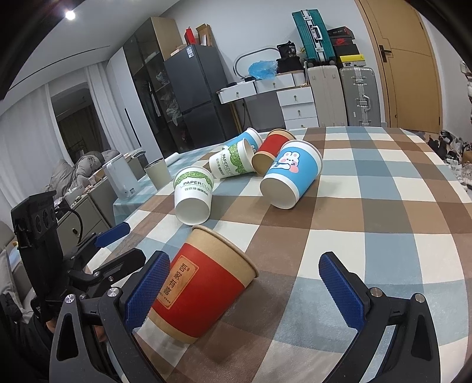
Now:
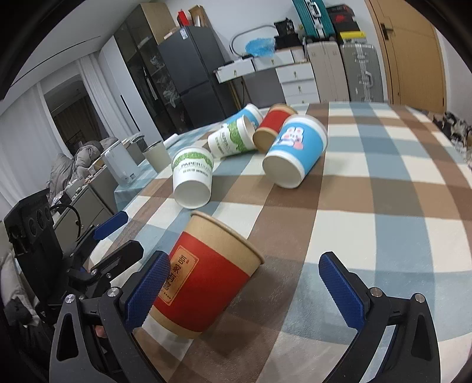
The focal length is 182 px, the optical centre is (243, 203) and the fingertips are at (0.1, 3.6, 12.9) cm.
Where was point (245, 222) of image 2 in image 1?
[241, 239]
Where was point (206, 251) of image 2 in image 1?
[206, 260]
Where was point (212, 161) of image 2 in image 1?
[212, 181]
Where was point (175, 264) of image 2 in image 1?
[176, 271]
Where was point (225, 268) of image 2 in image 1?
[223, 277]
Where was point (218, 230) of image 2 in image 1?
[217, 242]
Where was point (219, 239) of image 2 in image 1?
[218, 250]
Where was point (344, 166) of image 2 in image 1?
[337, 188]
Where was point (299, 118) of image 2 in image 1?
[296, 143]
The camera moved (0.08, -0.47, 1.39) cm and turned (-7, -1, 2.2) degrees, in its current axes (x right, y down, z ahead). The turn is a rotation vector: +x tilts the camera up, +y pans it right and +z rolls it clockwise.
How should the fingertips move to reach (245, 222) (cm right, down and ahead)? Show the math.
Match in image 1: (241, 239)
Lens distortion: small
With the camera's turn undone = (241, 239) rotated by (7, 1, -2.2) degrees = (245, 216)
Shift in y = 216 − 222 = -6 px, too small to triangulate
Depth by eye ≈ 21.7 cm
Right of the camera = (x − centre x) × depth / focal length = (245 − 243) × 21.7 / 182 = 0.2 cm
Down from the camera = (y − centre y) × depth / focal length = (222 − 203) × 21.7 / 182 = 2.3 cm
From the fingertips = (right, down, depth) − fingertips = (0.2, 2.3, 21.7) − (0.1, 3.6, 12.9) = (0.1, -1.3, 8.8) cm
Would closing now pinch that exact spot? no
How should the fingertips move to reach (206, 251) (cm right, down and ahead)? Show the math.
Match in image 1: (206, 260)
Lens distortion: too large to triangulate
Depth by eye ≈ 11.6 cm
Right of the camera ≈ -2.5 cm
Down from the camera ≈ 3.2 cm
From the fingertips = (right, down, depth) − fingertips = (-2.5, 3.2, 11.6) − (0.1, 3.6, 12.9) = (-2.6, -0.4, -1.3) cm
Would closing now pinch that exact spot? maybe
